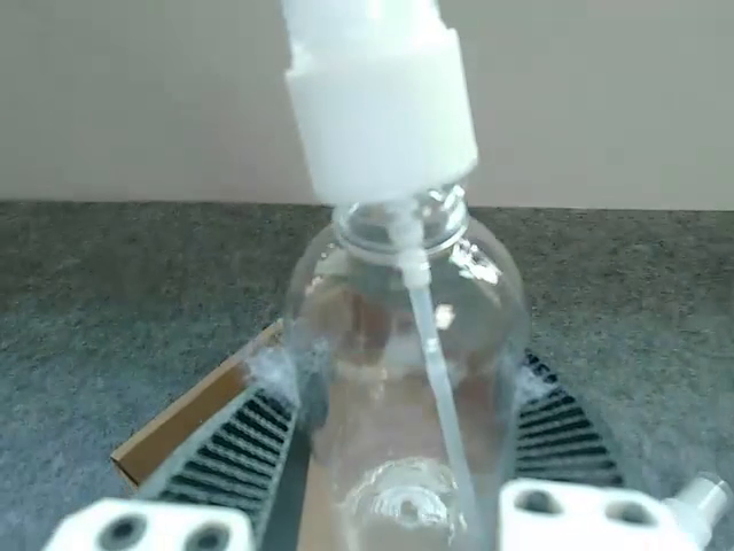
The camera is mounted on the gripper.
Along the camera's viewing axis, the spot at pixel [610, 416] is 10.9 inches out.
The segment joining the spot at pixel [401, 292] and the spot at pixel [608, 140] has a length of 12.7 inches.
The spot at pixel [432, 48] is at a depth of 2.9 inches.
Taking depth into account, the spot at pixel [49, 404] and the spot at pixel [385, 447] are 11.1 inches apart.
In camera coordinates, the spot at pixel [49, 404] has a depth of 12.2 inches.
